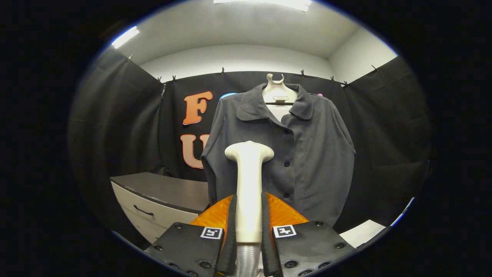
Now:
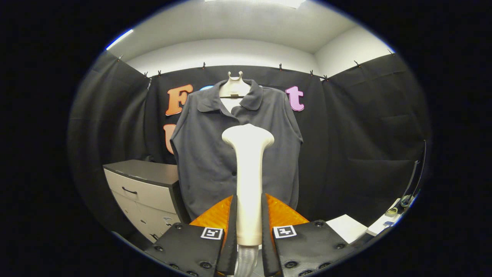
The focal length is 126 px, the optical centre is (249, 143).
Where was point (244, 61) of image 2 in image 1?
[264, 67]
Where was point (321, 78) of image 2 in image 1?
[342, 84]
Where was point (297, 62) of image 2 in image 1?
[314, 68]
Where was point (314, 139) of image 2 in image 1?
hidden
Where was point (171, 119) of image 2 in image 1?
[188, 129]
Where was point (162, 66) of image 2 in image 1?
[176, 71]
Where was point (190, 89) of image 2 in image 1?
[209, 96]
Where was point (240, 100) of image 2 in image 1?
[290, 107]
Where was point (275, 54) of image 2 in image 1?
[291, 59]
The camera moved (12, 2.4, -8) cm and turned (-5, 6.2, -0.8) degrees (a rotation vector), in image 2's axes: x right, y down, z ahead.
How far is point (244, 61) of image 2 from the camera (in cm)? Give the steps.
Match in image 1: (264, 67)
Lens distortion: too large to triangulate
Depth by eye ≈ 119.2 cm
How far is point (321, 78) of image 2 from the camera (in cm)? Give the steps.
Match in image 1: (342, 84)
Lens distortion: too large to triangulate
Depth by eye ≈ 118.5 cm
